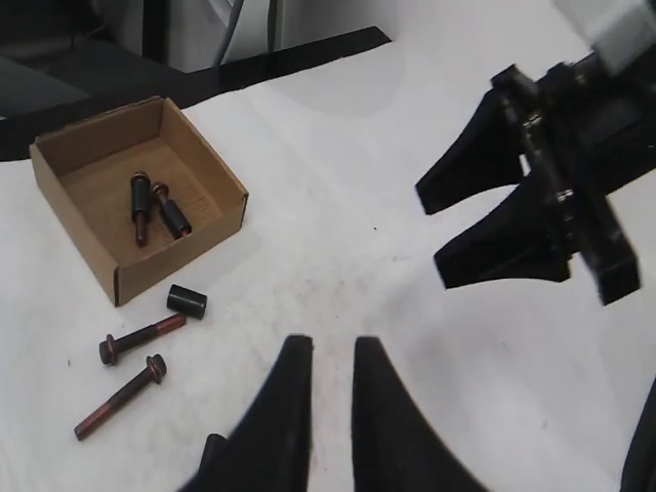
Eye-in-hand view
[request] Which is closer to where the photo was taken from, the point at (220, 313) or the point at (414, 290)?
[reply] The point at (220, 313)
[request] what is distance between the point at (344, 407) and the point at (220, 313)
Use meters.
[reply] Roughly 0.126 m
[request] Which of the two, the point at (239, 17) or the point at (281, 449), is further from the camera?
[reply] The point at (239, 17)
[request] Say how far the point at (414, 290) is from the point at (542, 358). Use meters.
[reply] Roughly 0.134 m
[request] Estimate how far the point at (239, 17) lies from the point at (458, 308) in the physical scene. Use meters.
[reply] Roughly 0.447 m
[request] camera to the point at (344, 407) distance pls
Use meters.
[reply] Roughly 0.394 m
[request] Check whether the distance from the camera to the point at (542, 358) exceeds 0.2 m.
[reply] Yes
